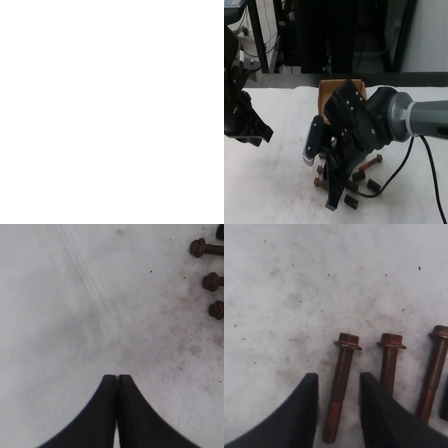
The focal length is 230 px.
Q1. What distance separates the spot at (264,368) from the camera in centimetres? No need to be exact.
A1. 16 centimetres

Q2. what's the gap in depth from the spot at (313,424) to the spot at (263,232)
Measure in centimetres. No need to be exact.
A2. 6 centimetres

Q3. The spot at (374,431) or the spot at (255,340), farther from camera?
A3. the spot at (255,340)

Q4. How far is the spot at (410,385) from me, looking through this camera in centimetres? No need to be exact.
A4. 17 centimetres

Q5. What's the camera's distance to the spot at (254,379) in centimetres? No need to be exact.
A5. 16 centimetres

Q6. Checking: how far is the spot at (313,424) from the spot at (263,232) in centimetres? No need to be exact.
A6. 14 centimetres

